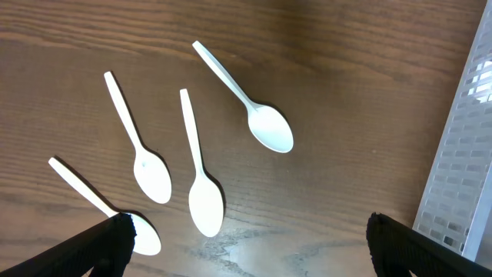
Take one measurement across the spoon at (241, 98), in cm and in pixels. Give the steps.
Actual size ≈ 14.1 cm
Edges: (205, 62), (291, 148)
Size in the image = √((291 − 205)² + (148 − 62)²) = 122 px
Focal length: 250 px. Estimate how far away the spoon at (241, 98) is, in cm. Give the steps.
Distance = focal length × actual size / size in the image = 250 × 14.1 / 122 = 28.9 cm
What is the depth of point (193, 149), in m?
0.287
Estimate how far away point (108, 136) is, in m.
0.293
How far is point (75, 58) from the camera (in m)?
0.300
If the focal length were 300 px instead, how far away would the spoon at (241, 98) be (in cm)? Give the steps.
Distance = focal length × actual size / size in the image = 300 × 14.1 / 122 = 34.7 cm
